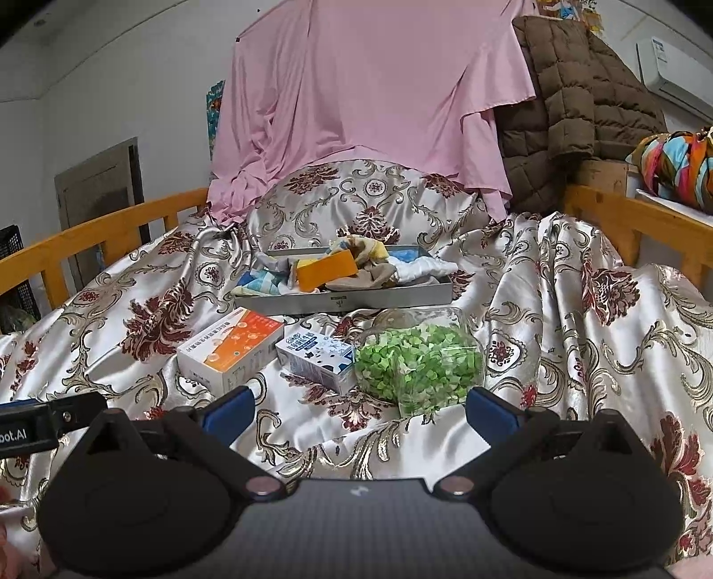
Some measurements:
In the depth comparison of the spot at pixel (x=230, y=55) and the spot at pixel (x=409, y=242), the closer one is the spot at pixel (x=409, y=242).
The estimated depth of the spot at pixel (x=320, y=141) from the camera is 45.3 inches.
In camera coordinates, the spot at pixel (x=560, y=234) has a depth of 21.3 inches.
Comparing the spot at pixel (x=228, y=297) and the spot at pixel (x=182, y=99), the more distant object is the spot at pixel (x=182, y=99).
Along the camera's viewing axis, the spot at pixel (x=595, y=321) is 12.6 inches out.
